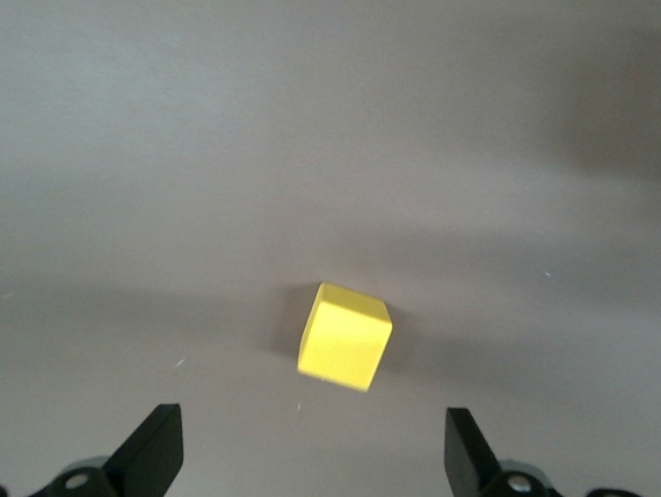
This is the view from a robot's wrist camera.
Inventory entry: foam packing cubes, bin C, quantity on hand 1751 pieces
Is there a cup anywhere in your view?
No, there isn't.
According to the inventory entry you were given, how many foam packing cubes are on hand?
There are 1751 pieces on hand.
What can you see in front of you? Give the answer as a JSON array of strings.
["yellow block", "grey surface", "black gripper fingers"]
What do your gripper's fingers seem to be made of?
Probably black plastic or metal.
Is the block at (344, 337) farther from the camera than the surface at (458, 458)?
Yep.
